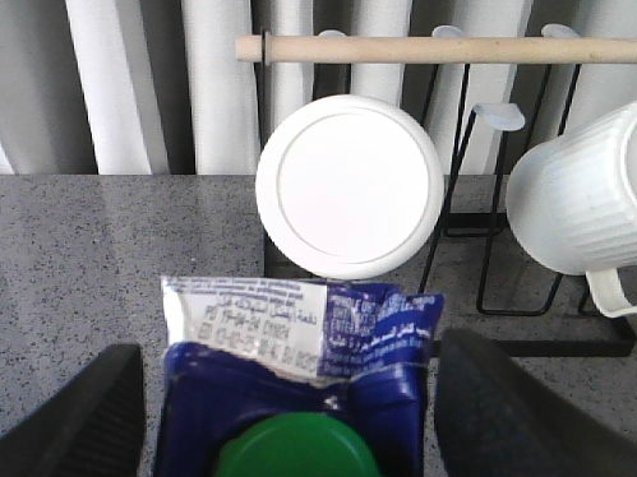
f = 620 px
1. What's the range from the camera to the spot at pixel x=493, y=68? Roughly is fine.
About 0.47 metres from the camera.
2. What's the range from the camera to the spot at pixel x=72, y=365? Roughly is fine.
About 0.37 metres from the camera.
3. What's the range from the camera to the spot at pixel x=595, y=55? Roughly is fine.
About 0.33 metres from the camera.
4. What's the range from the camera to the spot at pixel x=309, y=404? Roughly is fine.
About 0.13 metres from the camera.
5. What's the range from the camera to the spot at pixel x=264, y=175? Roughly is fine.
About 0.28 metres from the camera.
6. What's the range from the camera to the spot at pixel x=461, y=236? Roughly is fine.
About 0.47 metres from the camera.
